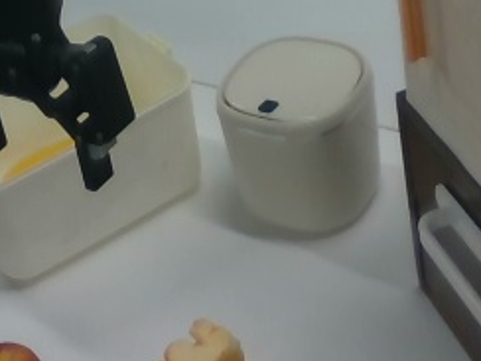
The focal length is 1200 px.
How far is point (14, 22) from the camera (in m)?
0.684
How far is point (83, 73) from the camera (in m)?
0.685
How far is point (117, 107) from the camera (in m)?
0.715
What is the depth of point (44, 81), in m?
0.714
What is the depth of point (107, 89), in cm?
69.8
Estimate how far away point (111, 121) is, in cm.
70.9
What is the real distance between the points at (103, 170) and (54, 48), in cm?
8.4
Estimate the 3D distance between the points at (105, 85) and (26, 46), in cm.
5.3
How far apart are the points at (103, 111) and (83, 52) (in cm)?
3.7
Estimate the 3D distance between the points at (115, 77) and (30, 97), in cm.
5.5
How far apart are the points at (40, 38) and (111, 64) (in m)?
0.044
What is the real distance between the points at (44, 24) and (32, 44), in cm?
1.5
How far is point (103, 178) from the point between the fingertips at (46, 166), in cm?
5.7
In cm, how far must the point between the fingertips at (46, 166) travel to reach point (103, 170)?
5.9
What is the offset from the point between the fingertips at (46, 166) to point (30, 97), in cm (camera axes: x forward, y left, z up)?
-5.9, 0.6, 4.7
